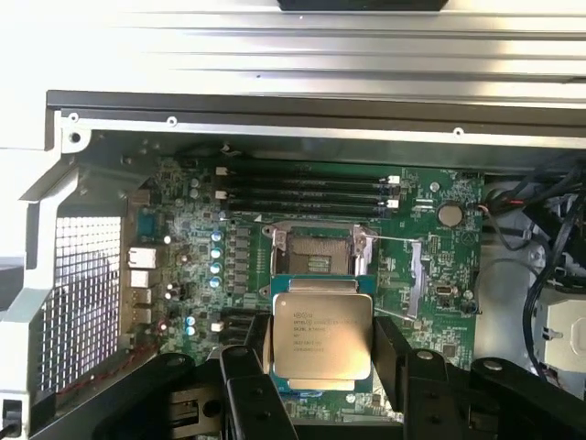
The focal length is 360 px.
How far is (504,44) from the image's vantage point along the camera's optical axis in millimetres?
172

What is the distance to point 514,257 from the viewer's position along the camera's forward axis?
33.4 centimetres

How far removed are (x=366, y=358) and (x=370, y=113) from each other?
11.1 cm

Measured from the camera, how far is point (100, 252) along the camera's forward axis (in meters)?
0.267

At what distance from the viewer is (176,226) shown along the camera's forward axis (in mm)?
333

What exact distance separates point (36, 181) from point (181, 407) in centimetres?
15.5

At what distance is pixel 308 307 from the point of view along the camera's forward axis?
0.456ft

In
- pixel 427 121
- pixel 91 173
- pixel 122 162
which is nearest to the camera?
pixel 427 121

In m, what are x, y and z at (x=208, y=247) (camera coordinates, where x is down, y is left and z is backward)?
(0.022, 0.077, -0.332)

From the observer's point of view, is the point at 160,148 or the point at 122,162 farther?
the point at 160,148

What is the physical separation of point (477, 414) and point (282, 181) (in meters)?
0.256

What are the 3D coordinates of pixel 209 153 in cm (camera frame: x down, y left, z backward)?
(-6.2, 7.3, -31.7)

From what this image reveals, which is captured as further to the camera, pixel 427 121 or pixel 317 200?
pixel 317 200

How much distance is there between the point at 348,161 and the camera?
0.322 m

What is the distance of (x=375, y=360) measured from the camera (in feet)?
0.444

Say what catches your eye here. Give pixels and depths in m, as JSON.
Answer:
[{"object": "cpu", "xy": [323, 335], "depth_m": 0.139}]

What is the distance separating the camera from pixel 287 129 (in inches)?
6.92

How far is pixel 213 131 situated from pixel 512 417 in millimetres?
159
